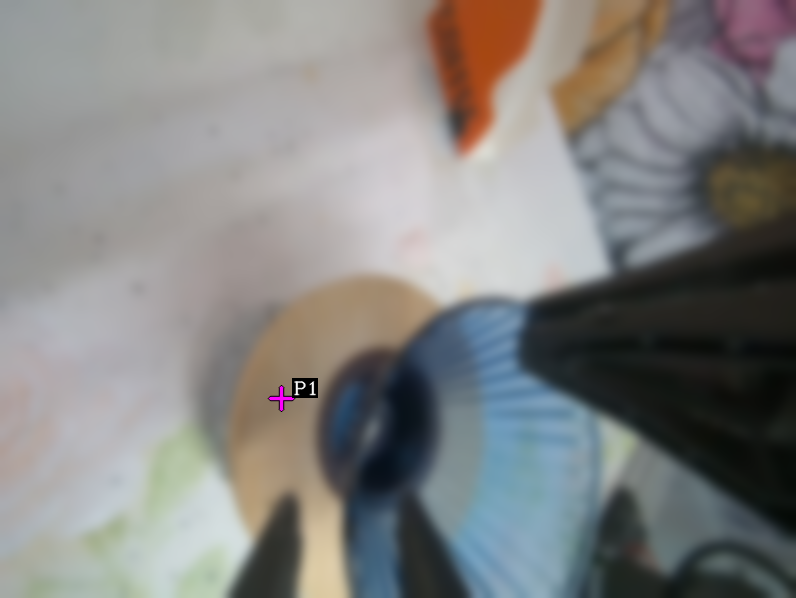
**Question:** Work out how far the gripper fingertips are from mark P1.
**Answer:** I'd put it at 49 mm.

